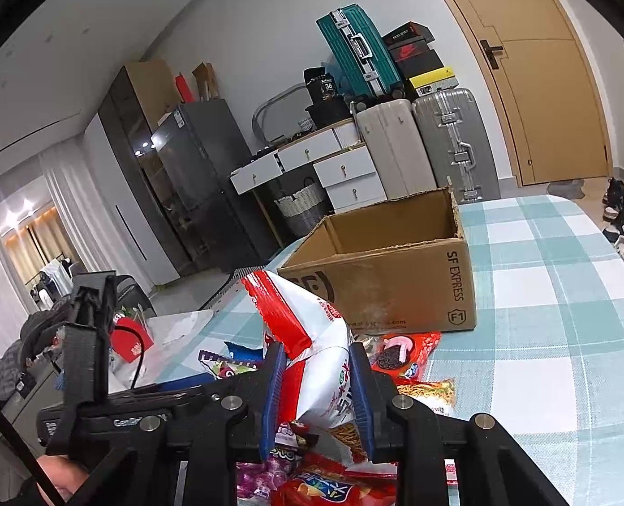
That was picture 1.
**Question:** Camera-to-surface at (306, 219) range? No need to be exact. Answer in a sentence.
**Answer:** From the lens, the surface at (306, 219) is about 6 feet away.

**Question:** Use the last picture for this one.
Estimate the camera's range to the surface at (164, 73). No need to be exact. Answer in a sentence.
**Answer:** The surface at (164, 73) lies at roughly 7 feet from the camera.

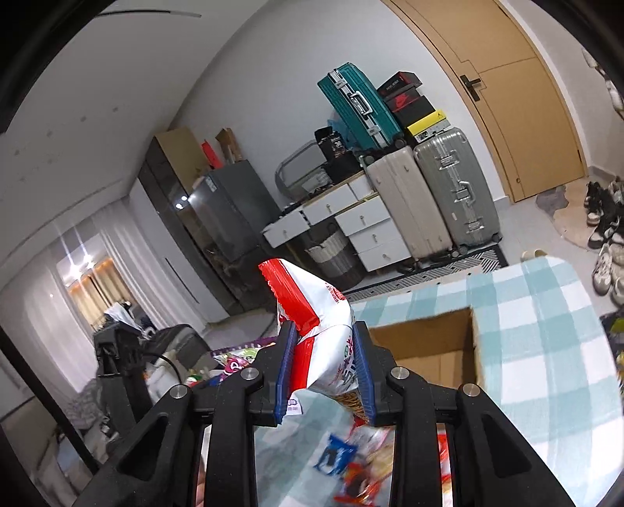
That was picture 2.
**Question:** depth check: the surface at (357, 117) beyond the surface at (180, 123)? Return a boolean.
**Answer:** false

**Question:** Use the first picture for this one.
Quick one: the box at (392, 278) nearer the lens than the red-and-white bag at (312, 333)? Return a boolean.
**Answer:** false

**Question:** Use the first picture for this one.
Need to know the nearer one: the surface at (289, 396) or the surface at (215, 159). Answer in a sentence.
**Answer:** Of the surface at (289, 396) and the surface at (215, 159), the shallower in depth is the surface at (289, 396).

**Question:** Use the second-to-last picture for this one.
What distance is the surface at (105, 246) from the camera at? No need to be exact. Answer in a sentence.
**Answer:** The distance from the camera to the surface at (105, 246) is 9 feet.

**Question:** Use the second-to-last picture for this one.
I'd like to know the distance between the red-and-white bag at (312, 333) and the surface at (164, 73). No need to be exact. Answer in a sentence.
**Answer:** In the real scene, the red-and-white bag at (312, 333) and the surface at (164, 73) are separated by 10 feet, point to point.

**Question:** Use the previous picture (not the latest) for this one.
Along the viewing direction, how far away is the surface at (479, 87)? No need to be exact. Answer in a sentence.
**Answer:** The surface at (479, 87) appears at a camera distance of 4 feet.

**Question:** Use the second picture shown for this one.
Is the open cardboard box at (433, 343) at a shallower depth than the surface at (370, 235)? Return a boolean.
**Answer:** true

